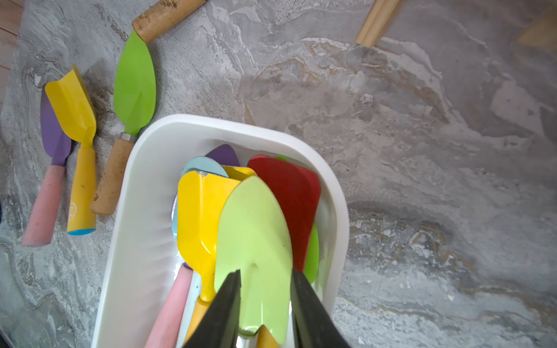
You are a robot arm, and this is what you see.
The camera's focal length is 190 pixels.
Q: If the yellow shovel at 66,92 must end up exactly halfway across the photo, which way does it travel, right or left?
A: right
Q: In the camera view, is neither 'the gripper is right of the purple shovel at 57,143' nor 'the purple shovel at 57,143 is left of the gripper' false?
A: yes
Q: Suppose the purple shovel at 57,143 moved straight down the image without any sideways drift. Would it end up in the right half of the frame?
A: no
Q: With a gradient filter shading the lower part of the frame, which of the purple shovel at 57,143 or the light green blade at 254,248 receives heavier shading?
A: the light green blade
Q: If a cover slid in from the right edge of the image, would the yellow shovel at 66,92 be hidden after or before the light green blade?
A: after
